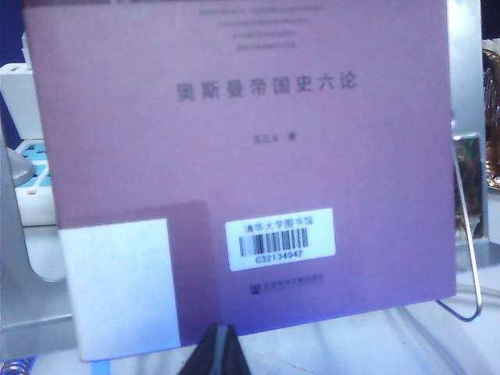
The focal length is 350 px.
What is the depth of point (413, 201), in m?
0.13
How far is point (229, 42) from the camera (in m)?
0.12
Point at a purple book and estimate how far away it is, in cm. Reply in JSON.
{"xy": [251, 151], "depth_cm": 12.3}
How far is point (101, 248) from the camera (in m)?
0.12
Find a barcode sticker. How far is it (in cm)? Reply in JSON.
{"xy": [266, 241], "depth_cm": 12.5}
